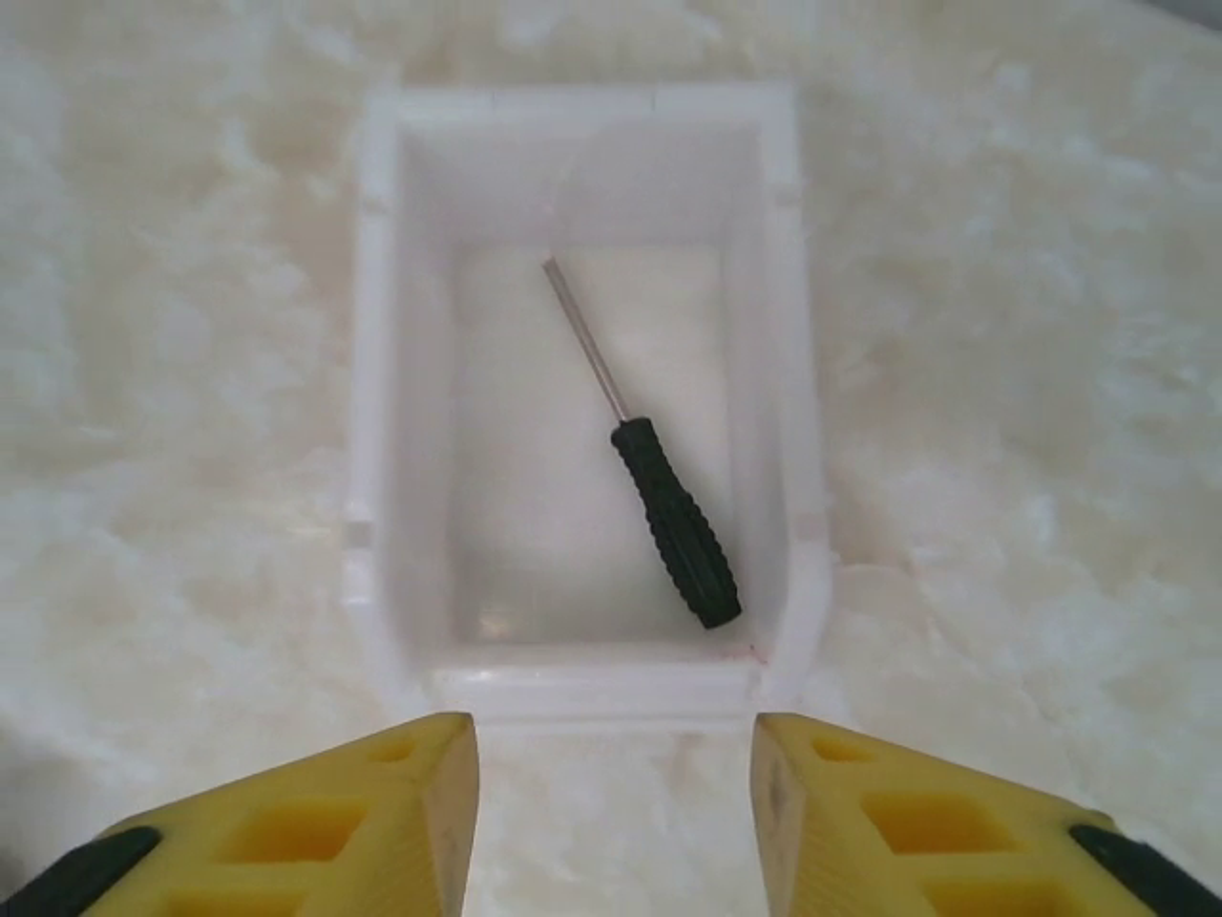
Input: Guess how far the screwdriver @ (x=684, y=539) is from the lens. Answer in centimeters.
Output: Around 24.7 cm.
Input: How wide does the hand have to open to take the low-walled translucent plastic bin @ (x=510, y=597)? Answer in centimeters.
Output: Around 12.0 cm.
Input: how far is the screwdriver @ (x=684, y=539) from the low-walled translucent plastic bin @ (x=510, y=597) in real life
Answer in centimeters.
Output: Around 6.4 cm.
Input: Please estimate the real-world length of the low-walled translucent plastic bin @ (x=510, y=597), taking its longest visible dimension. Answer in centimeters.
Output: Around 18.1 cm.
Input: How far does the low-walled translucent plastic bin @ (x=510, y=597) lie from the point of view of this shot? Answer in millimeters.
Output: Around 261 mm.
